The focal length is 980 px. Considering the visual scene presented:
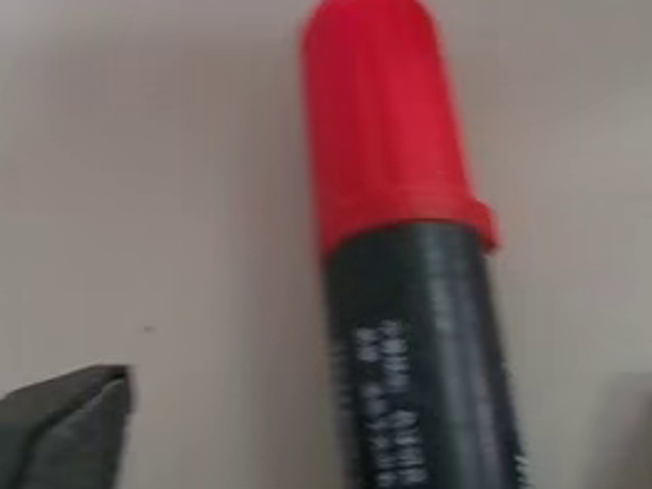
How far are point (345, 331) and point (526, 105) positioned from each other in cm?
3.8

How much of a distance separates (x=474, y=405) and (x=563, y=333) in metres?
0.019

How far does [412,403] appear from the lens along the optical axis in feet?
0.290

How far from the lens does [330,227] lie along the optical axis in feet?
0.323

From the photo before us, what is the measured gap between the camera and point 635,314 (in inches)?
4.01

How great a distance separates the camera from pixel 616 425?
0.099m

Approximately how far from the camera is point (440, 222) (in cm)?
9.5

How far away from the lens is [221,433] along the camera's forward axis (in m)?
0.102

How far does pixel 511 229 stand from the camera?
0.108 metres

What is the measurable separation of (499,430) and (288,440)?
0.024m

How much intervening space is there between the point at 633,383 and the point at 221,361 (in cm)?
4.3

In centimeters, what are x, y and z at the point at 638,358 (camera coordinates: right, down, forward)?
(3.2, 1.2, 10.1)

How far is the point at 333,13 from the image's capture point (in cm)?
11.0

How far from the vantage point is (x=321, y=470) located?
3.95 inches

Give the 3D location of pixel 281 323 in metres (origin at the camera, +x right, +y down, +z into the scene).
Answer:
(-0.005, 0.009, 0.107)

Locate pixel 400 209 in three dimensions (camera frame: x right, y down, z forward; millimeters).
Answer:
(7, -3, 96)
